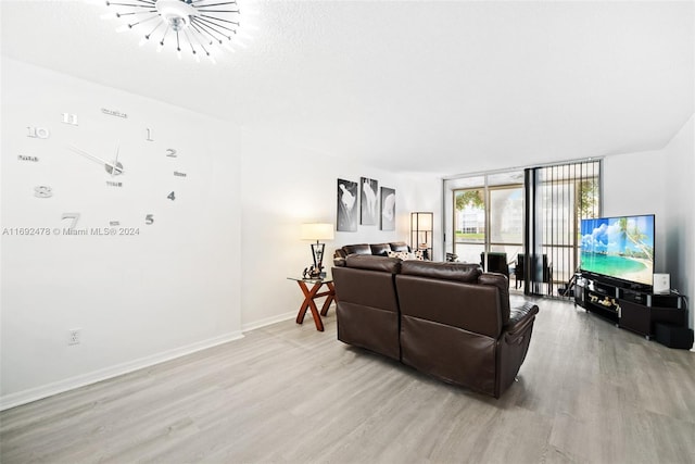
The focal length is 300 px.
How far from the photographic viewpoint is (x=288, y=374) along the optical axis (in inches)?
102

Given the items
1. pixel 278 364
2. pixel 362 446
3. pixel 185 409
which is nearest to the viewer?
pixel 362 446

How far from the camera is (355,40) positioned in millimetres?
1922

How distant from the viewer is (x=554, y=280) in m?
5.52

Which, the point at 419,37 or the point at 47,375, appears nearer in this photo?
the point at 419,37

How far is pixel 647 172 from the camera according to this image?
4.48 m

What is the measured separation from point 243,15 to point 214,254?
237 centimetres

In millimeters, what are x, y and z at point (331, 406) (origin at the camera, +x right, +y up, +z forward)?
(-112, -1246, 2119)

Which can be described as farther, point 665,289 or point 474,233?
point 474,233

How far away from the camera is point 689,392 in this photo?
2.28m

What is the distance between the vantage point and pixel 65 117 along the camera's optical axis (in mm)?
2408

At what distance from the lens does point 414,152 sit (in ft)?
15.6

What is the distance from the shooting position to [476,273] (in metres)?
2.19

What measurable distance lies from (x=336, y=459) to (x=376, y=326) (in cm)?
126

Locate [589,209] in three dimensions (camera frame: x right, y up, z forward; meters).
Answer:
(4.06, 0.38, 5.00)

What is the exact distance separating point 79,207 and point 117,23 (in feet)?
4.90

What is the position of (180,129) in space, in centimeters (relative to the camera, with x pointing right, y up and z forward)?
(-171, 105, 305)

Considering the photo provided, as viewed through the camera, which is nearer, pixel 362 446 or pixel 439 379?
pixel 362 446

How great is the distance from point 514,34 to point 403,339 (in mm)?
2349

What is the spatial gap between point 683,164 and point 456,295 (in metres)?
3.62

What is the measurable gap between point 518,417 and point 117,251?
11.2ft

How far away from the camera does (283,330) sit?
3.69 m

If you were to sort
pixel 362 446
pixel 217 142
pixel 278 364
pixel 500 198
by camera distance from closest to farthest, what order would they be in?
pixel 362 446 < pixel 278 364 < pixel 217 142 < pixel 500 198
